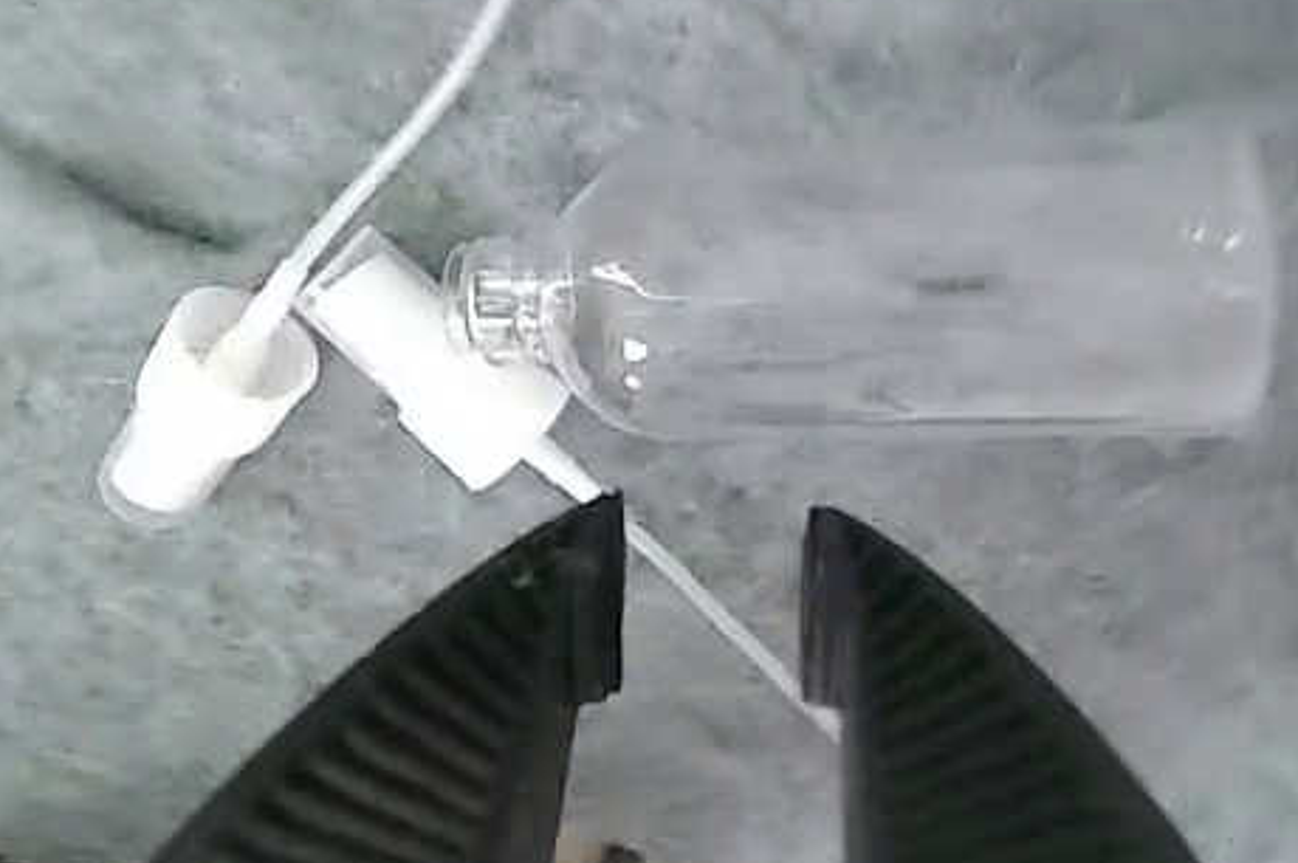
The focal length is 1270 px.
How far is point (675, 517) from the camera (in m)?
0.224
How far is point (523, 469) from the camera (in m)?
0.221
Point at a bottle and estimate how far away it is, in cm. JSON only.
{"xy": [1034, 283], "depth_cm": 20.1}
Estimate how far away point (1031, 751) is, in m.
0.098
